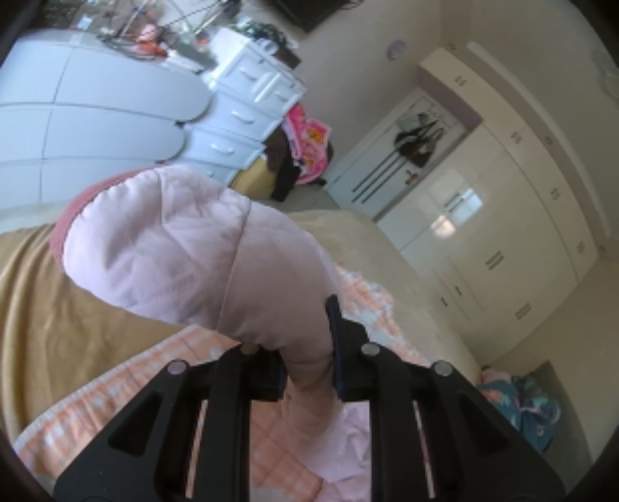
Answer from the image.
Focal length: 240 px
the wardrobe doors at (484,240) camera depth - 82 inches
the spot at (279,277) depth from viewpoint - 3 inches
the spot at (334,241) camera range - 32 inches
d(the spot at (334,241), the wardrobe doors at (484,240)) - 87 inches
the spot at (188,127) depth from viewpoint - 33 inches
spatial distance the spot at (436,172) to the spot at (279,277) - 105 inches
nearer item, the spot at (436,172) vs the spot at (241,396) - the spot at (241,396)
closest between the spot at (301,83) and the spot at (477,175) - the spot at (301,83)
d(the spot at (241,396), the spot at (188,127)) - 43 inches
